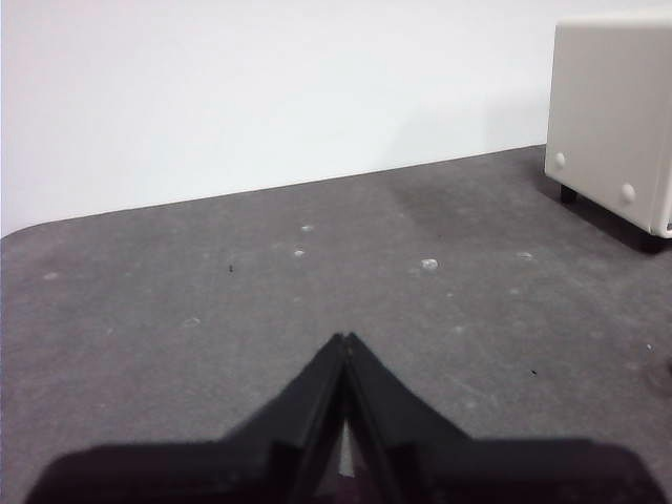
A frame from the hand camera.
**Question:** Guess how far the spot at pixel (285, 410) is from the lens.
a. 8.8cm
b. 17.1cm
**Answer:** a

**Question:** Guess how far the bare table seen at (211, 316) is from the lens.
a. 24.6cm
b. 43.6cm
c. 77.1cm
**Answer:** b

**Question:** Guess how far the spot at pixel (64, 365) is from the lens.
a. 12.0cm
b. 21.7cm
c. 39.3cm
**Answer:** c

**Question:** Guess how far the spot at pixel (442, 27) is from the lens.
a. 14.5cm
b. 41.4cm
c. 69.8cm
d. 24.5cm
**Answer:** c

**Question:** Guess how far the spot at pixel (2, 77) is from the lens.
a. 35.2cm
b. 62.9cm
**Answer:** b

